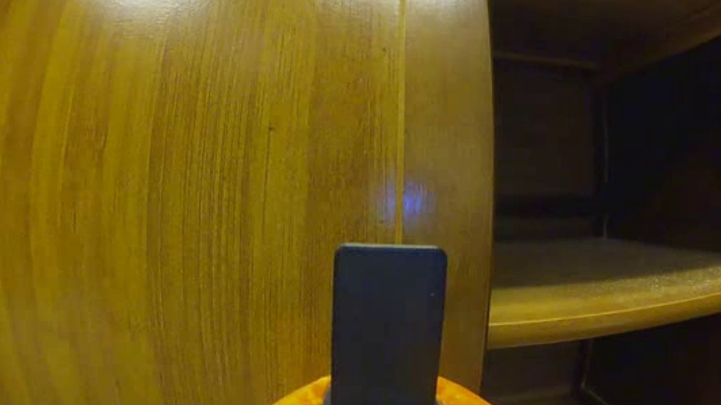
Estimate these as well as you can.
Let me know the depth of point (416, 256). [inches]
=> Its depth is about 4.4 in.
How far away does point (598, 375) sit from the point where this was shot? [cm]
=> It's about 49.5 cm away.
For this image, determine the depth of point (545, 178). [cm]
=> I'd estimate 50.2 cm.
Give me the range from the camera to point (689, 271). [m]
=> It's roughly 0.233 m from the lens.
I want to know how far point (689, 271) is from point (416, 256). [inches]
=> Roughly 9.7 in in a straight line.
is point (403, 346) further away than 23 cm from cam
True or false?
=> False.
